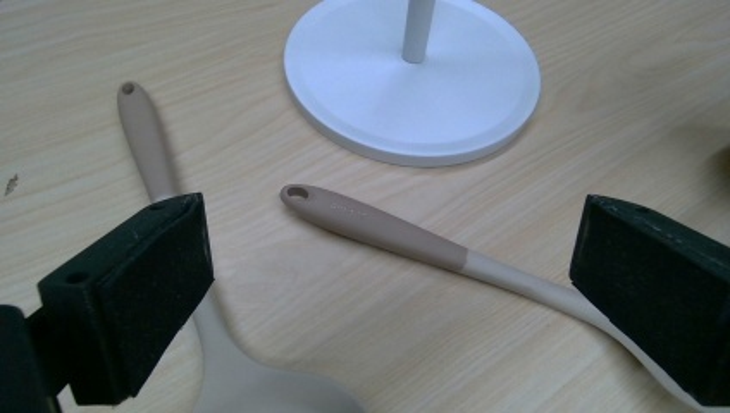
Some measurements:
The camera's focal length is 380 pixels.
### From the camera, how far is the slotted spatula at (379, 233)?
(A) 22 cm (B) 11 cm
A

### whats closer to the camera the spot at (340, 86) or the beige skimmer at (147, 136)
(A) the beige skimmer at (147, 136) (B) the spot at (340, 86)
A

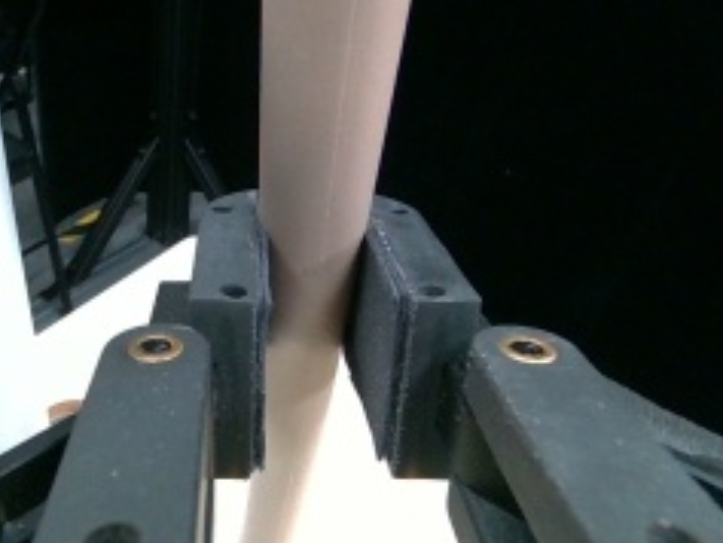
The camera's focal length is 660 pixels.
### From the camera, how far is the spot at (593, 416)?
(A) 7 cm (B) 4 cm
A

### whats closer to the camera the spot at (480, 245) or the spot at (492, 41)
(A) the spot at (480, 245) (B) the spot at (492, 41)
B

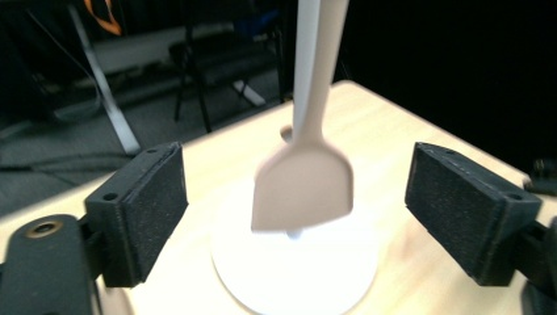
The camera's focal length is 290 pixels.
### From the camera, how far is the spot at (271, 135)?
(A) 33 cm (B) 53 cm (C) 21 cm (D) 86 cm
B

### whats closer to the camera the spatula blade at (302, 190) or the spot at (516, 93)
(A) the spatula blade at (302, 190) (B) the spot at (516, 93)
A

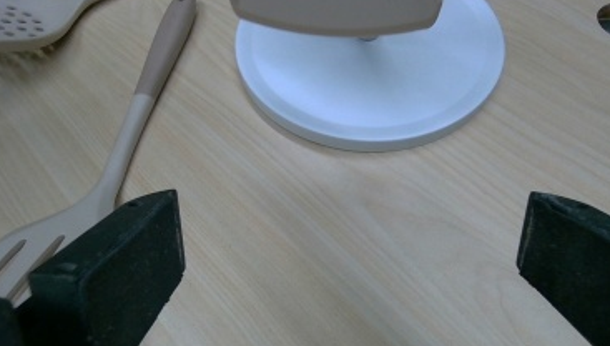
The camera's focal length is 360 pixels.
### From the camera, how far is the perforated spoon at (17, 20)?
(A) 14 cm (B) 32 cm
B

### whats closer to the camera the spot at (75, 90) or the spot at (469, 263)
(A) the spot at (75, 90) (B) the spot at (469, 263)
B

